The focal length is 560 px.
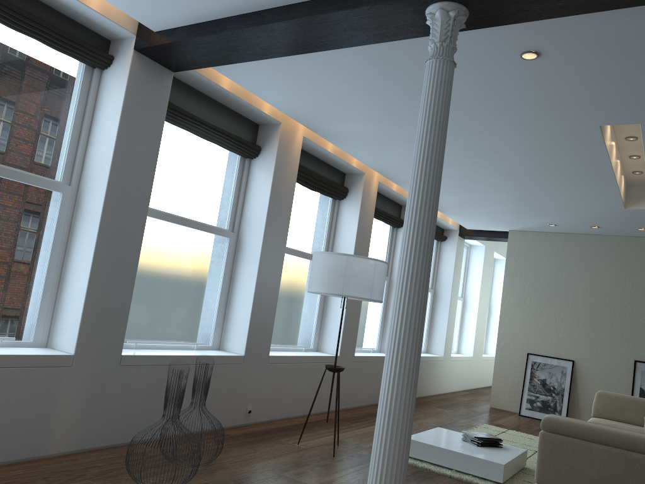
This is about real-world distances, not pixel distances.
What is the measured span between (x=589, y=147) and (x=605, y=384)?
4930 millimetres

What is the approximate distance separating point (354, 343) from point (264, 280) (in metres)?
2.15

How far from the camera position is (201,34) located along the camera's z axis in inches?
146

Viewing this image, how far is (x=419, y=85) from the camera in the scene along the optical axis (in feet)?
13.8

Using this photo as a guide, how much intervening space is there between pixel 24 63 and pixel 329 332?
14.8 ft

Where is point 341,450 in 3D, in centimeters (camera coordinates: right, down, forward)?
(17, 187, 501)

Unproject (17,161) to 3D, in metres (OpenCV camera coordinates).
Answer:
(-2.07, -0.54, 3.79)

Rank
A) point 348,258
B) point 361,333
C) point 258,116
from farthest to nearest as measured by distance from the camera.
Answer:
point 361,333 > point 258,116 > point 348,258

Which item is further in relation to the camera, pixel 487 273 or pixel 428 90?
pixel 487 273

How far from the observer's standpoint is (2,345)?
3739 millimetres

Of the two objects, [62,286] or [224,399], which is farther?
[224,399]

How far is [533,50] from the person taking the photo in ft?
11.3

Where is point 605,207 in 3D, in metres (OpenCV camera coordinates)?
(3.58, -0.43, 7.07)

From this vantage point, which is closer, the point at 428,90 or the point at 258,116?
the point at 428,90

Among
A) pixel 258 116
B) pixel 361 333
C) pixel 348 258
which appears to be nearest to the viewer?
pixel 348 258

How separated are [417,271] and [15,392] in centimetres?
263

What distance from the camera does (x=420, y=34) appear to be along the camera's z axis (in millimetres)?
3257

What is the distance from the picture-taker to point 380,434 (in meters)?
2.69

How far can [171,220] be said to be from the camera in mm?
4915

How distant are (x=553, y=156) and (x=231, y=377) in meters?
3.73

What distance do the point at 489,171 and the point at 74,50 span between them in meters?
4.32

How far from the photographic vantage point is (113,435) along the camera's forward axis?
4.14 m

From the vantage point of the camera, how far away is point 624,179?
21.8ft
